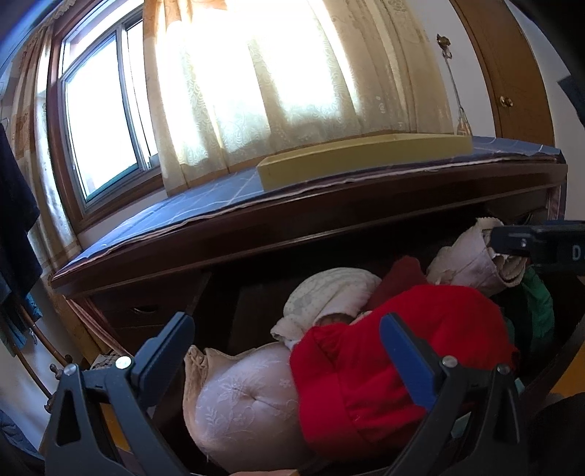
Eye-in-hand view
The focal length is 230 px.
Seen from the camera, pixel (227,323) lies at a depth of 10.9 inches.
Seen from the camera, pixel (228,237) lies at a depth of 9.1 inches.
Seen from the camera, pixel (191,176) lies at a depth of 29.9 inches.
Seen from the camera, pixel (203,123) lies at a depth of 25.6 inches.
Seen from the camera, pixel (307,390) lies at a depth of 4.6 inches.
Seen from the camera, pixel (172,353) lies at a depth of 3.2 inches.
